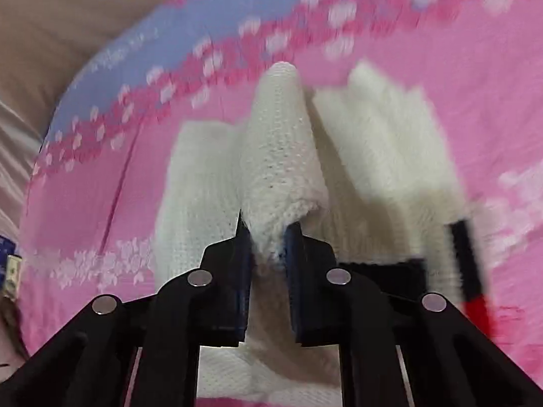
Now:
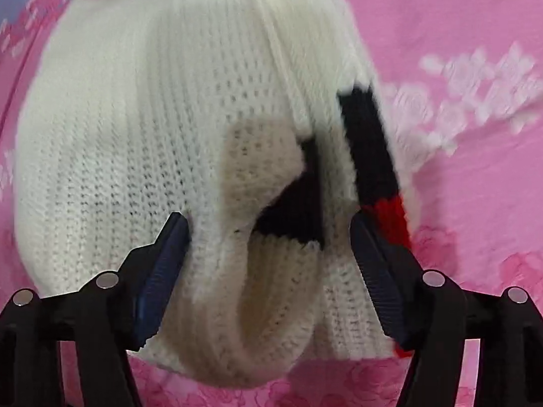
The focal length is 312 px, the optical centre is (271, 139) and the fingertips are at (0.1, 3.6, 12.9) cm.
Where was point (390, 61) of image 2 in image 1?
[477, 181]
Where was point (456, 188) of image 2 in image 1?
[524, 275]
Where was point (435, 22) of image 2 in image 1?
[510, 136]
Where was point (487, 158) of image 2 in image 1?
out of view
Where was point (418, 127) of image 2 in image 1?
[498, 233]
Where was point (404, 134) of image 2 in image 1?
[488, 240]
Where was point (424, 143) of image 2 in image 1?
[502, 244]
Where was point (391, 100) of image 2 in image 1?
[478, 213]
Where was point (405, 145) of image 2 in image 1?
[488, 249]
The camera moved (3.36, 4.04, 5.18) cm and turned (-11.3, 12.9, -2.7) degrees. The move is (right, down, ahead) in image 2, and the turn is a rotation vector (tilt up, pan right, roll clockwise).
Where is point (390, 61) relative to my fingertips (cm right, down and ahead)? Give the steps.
In image 1: (477, 181)
Lens distortion: too large to triangulate
Depth by eye ≈ 16.8 cm
Right of the camera ≈ 6.9 cm
Down from the camera ≈ -4.6 cm
Offset = (right, down, depth) - fingertips = (6.9, -4.6, 16.8) - (0.1, 3.6, 12.9) = (6.8, -8.2, 3.9) cm
Between the fingers? no
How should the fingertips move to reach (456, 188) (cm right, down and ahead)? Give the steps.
In image 1: (524, 275)
Lens distortion: too large to triangulate
Depth by eye ≈ 13.5 cm
Right of the camera ≈ 9.3 cm
Down from the camera ≈ 2.4 cm
Offset = (right, down, depth) - fingertips = (9.3, 2.4, 13.5) - (0.1, 3.6, 12.9) = (9.2, -1.2, 0.6) cm
Between the fingers? no
